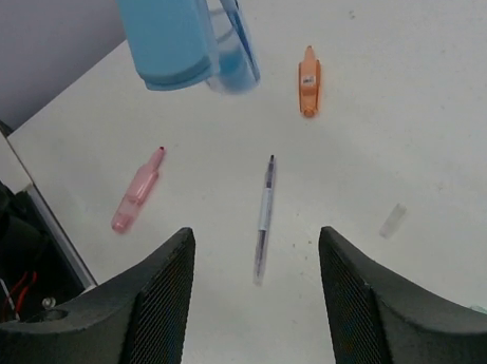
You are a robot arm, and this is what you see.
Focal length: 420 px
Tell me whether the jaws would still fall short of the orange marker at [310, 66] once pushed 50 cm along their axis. No.
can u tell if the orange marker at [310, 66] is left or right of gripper Right.
